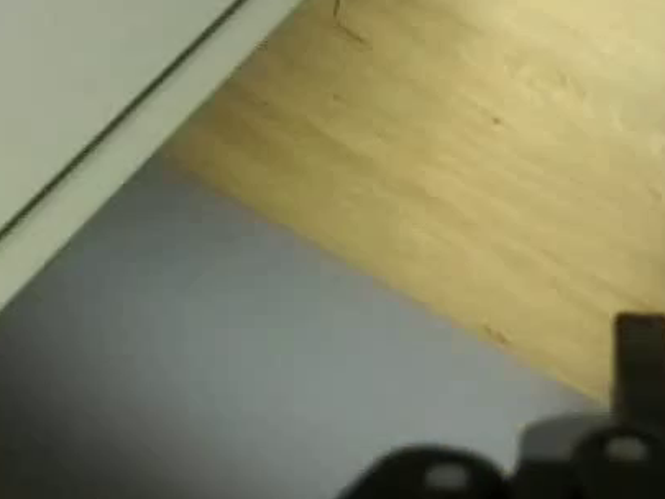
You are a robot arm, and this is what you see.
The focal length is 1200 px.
Work out how far the surface at <614, 141> is from the camera's viewpoint. A rough figure will do.
That's 0.77 m.
Could you estimate how far the surface at <614, 458> is from the camera? A rough figure will do.
0.12 m.
depth check: the surface at <107, 17> vs the surface at <578, 73>, which is farther
The more distant is the surface at <578, 73>.
